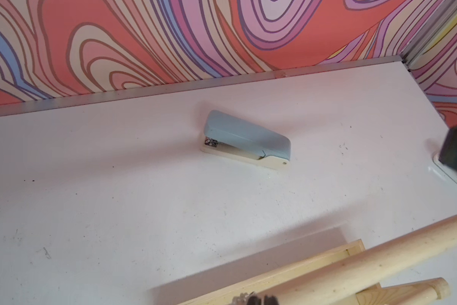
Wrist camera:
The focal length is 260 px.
> I'm about to grab the blue stapler. How wide is it in inches?
2.6 inches
> Let me know the length of the blue stapler. (in inches)
5.7 inches
> Report the depth value at the blue stapler. (in inches)
15.5 inches
